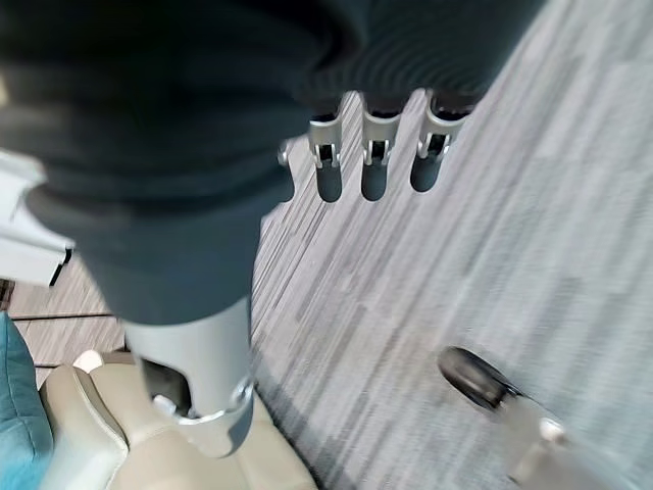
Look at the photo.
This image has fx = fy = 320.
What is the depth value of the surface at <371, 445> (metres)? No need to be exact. ~0.67 metres
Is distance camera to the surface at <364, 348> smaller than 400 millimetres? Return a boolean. false
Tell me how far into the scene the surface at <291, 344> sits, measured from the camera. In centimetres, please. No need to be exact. ~91 centimetres
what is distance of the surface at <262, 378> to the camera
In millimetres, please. ~938 millimetres
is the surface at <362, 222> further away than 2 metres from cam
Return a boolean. false
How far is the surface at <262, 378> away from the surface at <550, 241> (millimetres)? ~773 millimetres
